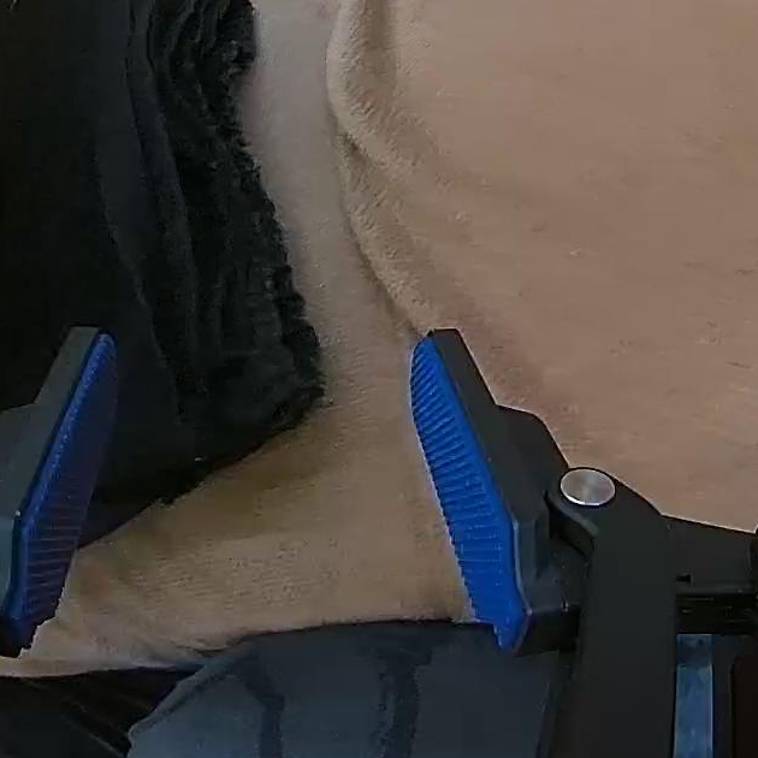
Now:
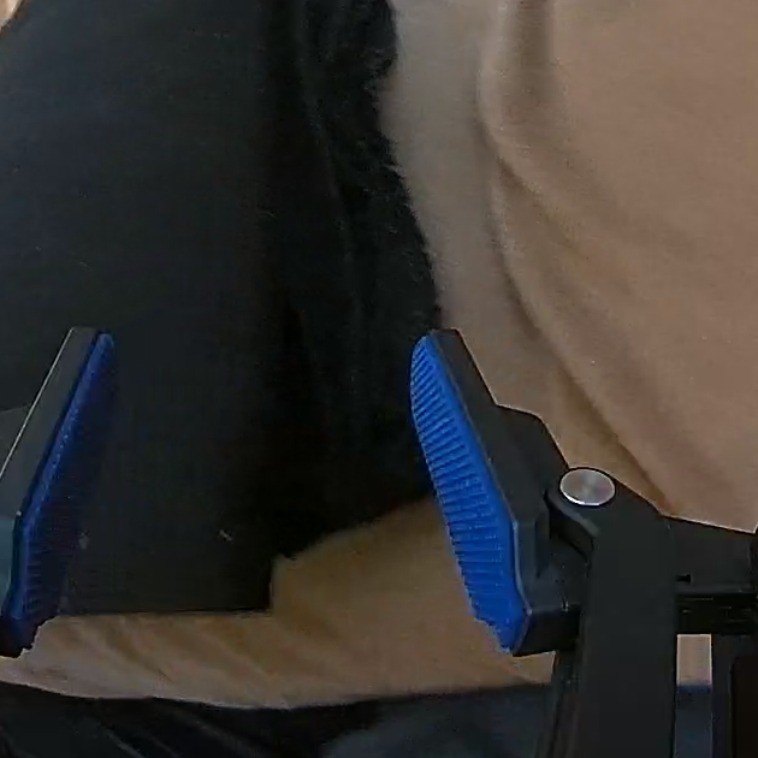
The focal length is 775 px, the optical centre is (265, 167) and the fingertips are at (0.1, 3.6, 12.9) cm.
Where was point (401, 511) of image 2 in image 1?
[267, 458]
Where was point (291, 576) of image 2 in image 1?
[171, 526]
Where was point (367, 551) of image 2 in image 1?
[240, 499]
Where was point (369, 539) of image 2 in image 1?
[241, 487]
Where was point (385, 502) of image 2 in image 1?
[250, 449]
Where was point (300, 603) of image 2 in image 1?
[181, 552]
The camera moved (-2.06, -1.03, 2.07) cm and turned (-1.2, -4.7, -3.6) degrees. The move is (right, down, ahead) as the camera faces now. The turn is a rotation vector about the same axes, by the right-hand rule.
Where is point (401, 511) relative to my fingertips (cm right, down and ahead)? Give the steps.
In image 1: (267, 458)
Lens distortion: too large to triangulate
Estimated depth ≈ 17.6 cm
Right of the camera ≈ 3.4 cm
Down from the camera ≈ 8.5 cm
From the fingertips = (right, down, depth) − fingertips = (3.4, 8.5, 17.6) − (0.1, 3.6, 12.9) = (3.3, 4.9, 4.7) cm
Between the fingers? no
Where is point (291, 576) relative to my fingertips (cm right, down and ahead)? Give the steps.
In image 1: (171, 526)
Lens distortion: too large to triangulate
Estimated depth ≈ 18.4 cm
Right of the camera ≈ 0.7 cm
Down from the camera ≈ 10.8 cm
From the fingertips = (right, down, depth) − fingertips = (0.7, 10.8, 18.4) − (0.1, 3.6, 12.9) = (0.6, 7.2, 5.5) cm
Between the fingers? no
